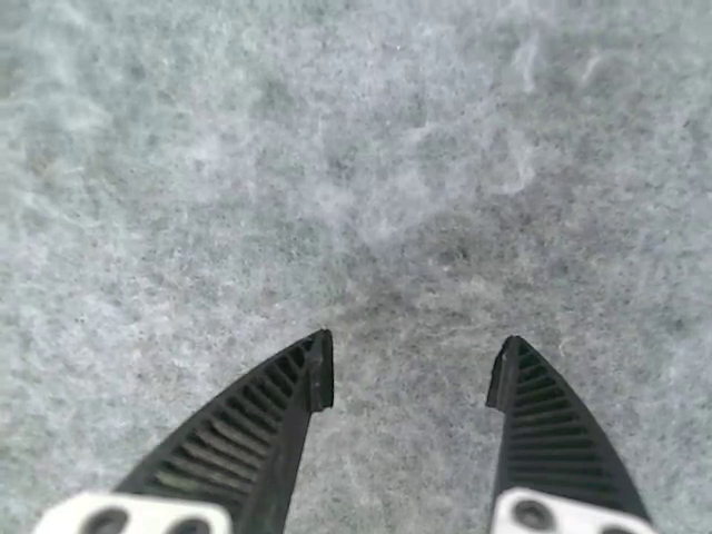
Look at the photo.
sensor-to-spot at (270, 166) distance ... 13.6 cm.
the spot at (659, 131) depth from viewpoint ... 14.0 cm.
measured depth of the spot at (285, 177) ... 13.6 cm.
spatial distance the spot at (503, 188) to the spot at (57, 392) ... 13.5 cm.
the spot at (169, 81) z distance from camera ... 13.2 cm.
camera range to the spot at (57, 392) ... 13.9 cm.
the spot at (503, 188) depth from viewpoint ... 13.9 cm.
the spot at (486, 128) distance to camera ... 13.7 cm.
